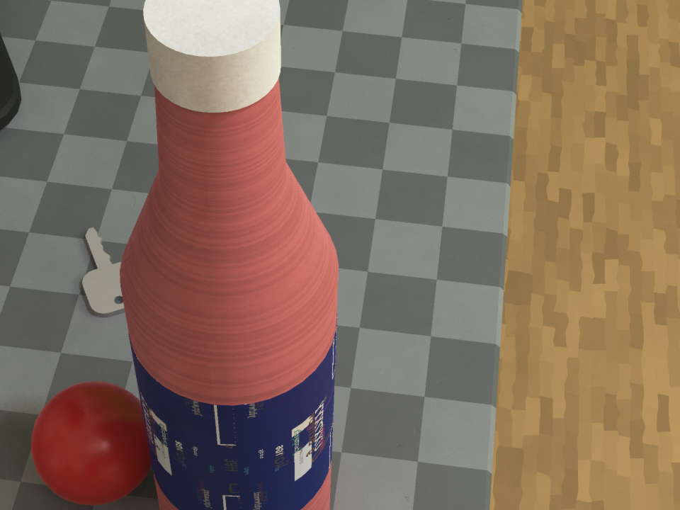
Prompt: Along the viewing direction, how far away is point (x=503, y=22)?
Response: around 63.5 centimeters

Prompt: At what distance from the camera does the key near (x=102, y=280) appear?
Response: around 53.0 centimeters

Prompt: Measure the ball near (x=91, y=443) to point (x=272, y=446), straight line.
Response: around 8.4 centimeters

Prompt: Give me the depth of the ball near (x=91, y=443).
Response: around 44.3 centimeters

